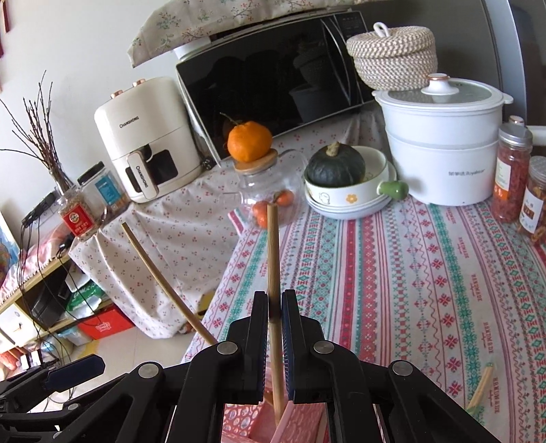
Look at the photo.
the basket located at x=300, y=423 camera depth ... 163 millimeters
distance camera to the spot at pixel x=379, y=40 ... 291 millimeters
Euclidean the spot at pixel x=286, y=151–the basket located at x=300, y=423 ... 446 millimeters
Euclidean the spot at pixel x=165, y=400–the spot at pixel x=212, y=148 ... 530 millimeters
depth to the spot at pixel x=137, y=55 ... 328 millimeters
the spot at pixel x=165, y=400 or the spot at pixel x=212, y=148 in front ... the spot at pixel x=165, y=400
